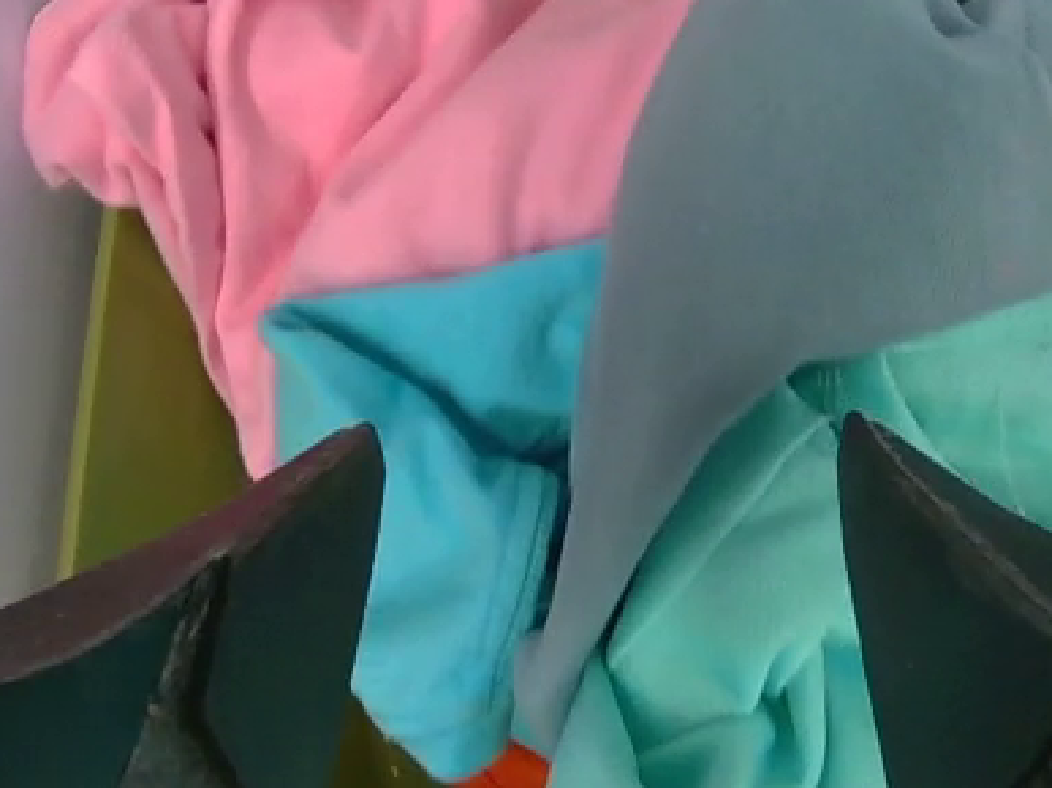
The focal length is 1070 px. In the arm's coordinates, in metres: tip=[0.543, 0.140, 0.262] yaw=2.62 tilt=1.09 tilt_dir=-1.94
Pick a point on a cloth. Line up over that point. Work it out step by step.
Cloth: at (387, 80)
Spot straight below the gripper: (654, 457)
Offset right in the image: about -0.085 m
Offset up in the image: about 0.101 m
Image right, in the arm's axes = (cos(yaw), sin(yaw)) = (cos(2.62), sin(2.62)) = (-0.867, 0.498)
Image up, in the arm's axes = (-sin(yaw), cos(yaw)) = (-0.498, -0.867)
Move = offset right * image right + offset up * image up = -0.085 * (-0.867, 0.498) + 0.101 * (-0.498, -0.867) = (0.023, -0.130) m
Target = tip + move = (0.543, 0.140) + (0.023, -0.130) = (0.566, 0.010) m
Length of the move = sqrt(0.023^2 + (-0.130)^2) = 0.132 m
Lined up already (within 0.02 m)? 0.132 >= 0.02, so no
